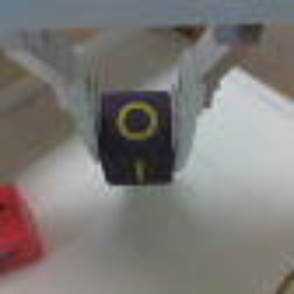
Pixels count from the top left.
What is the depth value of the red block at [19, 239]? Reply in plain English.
Depth: 189 mm.
